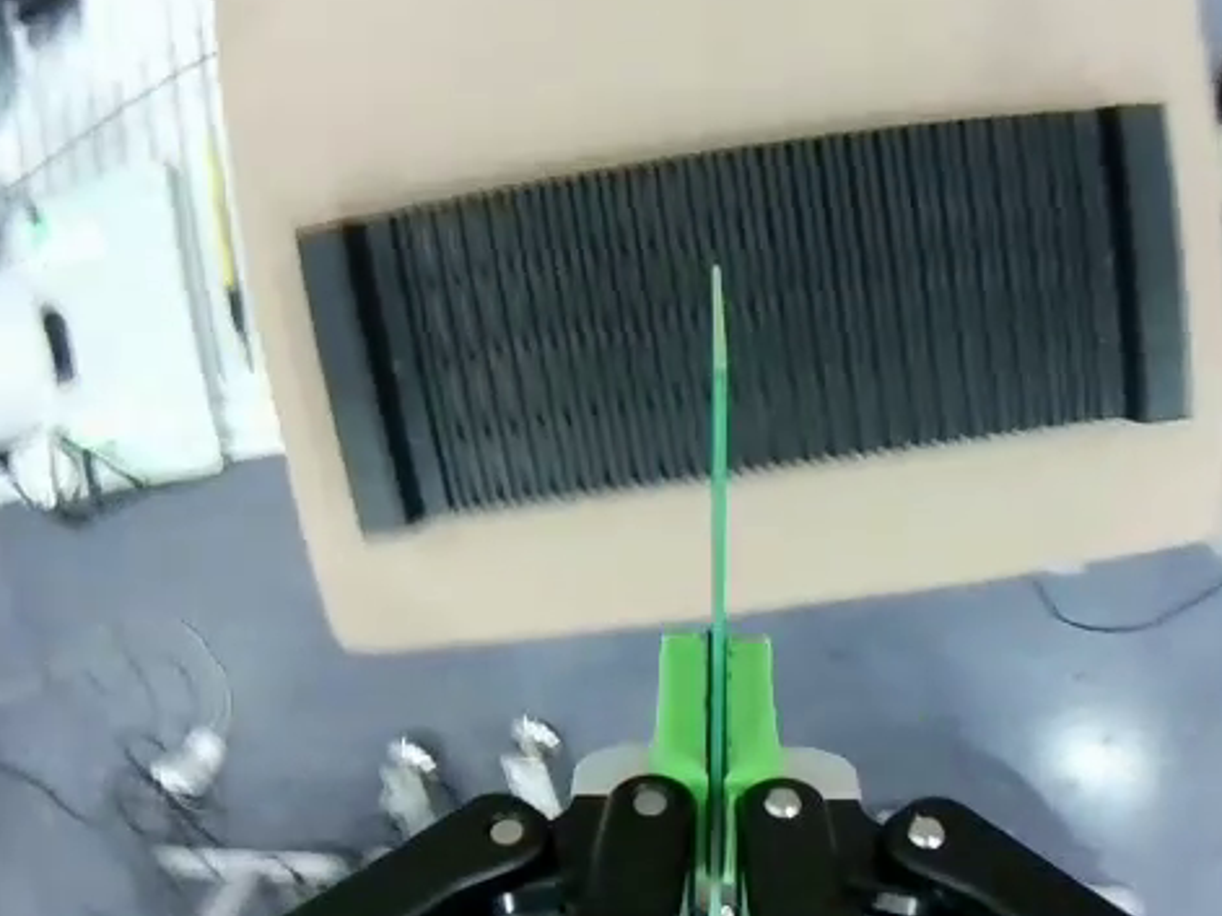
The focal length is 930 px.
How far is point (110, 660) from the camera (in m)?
1.620
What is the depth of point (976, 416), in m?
0.508
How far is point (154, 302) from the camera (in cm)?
64.4
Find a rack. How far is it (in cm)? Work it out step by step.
Location: (911, 349)
Endpoints: (726, 151), (770, 465)
Size in pixels = √((770 - 726)² + (465 - 151)²) = 317 px
Actual size ≈ 17.5 cm
Distance = focal length · actual size / size in pixels = 930 · 17.5 / 317 = 51.3 cm
